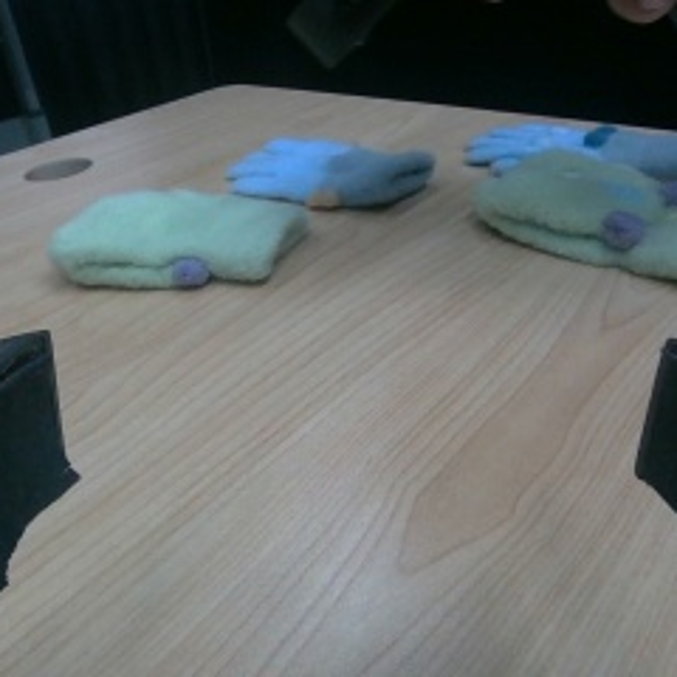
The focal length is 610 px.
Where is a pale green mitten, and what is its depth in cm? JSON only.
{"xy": [150, 238], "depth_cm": 28.2}
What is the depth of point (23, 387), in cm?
8.3
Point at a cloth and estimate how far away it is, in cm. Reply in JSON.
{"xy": [317, 173], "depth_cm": 35.7}
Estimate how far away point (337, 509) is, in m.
0.166
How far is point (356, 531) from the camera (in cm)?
16.0
